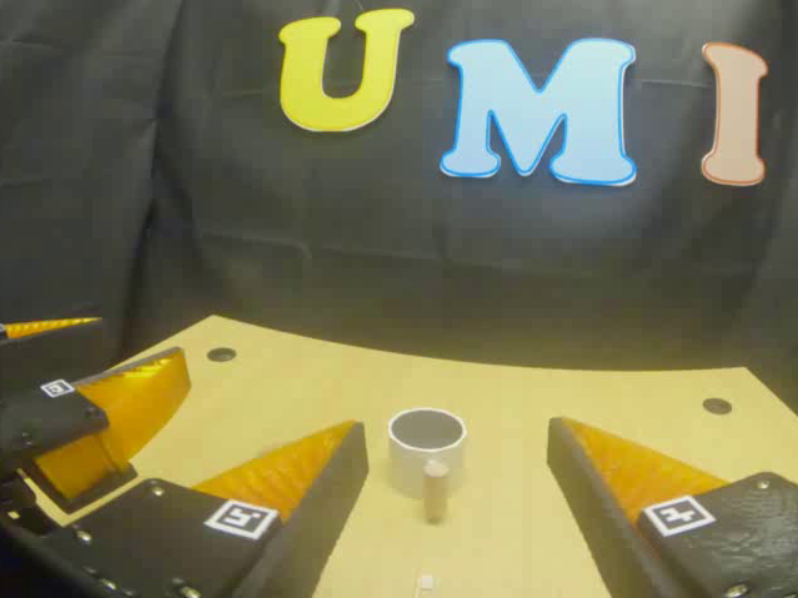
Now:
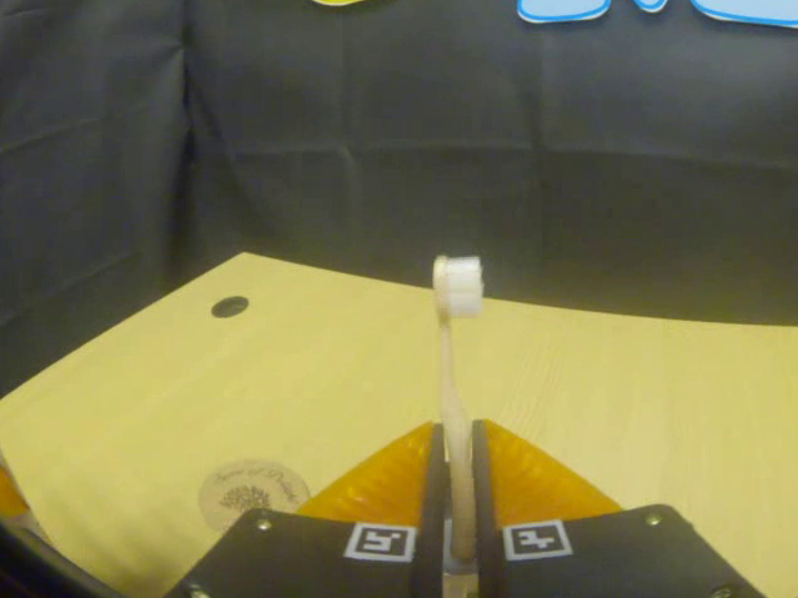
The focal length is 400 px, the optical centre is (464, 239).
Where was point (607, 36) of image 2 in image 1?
[494, 189]
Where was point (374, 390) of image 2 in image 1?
[351, 402]
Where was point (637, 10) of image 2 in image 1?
[515, 173]
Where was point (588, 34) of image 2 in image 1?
[483, 186]
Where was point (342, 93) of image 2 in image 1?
[306, 202]
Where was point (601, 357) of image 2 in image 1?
[481, 385]
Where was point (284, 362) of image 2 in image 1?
[285, 389]
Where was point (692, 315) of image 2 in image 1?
[541, 364]
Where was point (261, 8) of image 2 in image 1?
[241, 110]
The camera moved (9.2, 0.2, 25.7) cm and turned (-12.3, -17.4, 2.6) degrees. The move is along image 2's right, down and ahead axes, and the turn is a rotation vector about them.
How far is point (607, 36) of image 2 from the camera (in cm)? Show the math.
Match in image 1: (494, 189)
Lens distortion: too large to triangulate
Estimated depth ≈ 36.7 cm
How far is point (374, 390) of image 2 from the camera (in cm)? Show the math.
Match in image 1: (351, 402)
Lens distortion: too large to triangulate
Estimated depth ≈ 31.1 cm
